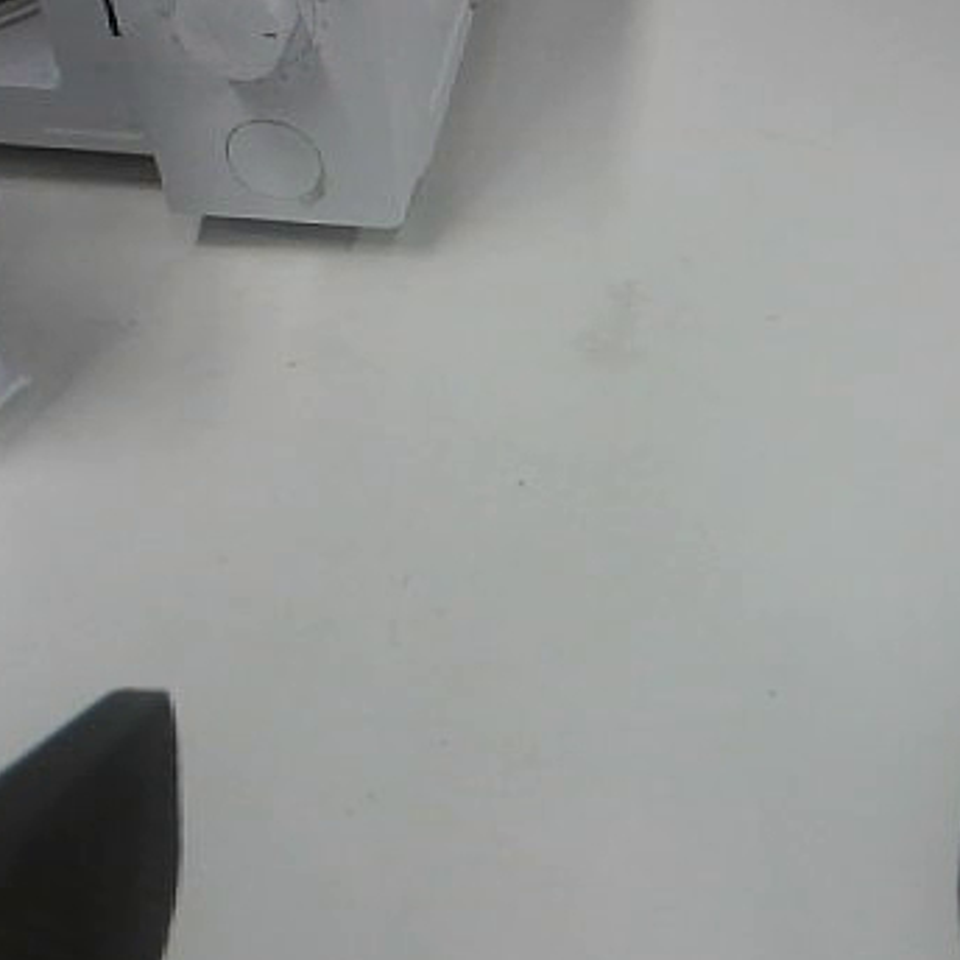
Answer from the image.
the round button at pixel (272, 157) real width ... 3.4cm
the round button at pixel (272, 157) camera range ... 51.1cm
